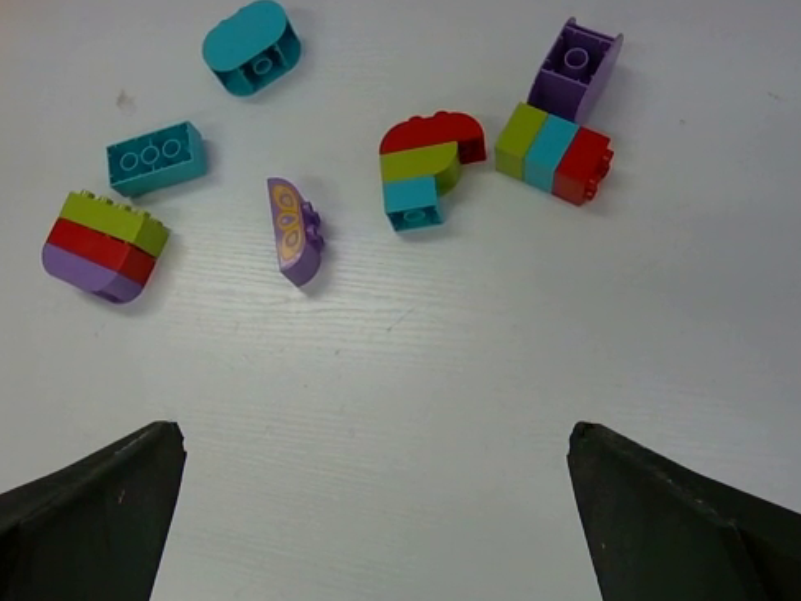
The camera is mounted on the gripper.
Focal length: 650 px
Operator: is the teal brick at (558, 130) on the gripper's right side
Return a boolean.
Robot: True
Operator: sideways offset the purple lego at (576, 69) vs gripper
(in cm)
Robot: 11.4 cm right.
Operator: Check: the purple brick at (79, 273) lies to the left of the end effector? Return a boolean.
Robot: True
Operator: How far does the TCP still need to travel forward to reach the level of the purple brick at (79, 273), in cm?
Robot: 22.5 cm.
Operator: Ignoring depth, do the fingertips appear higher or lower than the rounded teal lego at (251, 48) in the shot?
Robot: Lower.
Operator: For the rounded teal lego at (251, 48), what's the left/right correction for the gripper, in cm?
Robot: 8.2 cm left.
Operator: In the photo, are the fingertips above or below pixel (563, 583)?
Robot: Above.
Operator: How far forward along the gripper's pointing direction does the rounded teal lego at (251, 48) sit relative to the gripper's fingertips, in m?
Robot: 0.343 m.
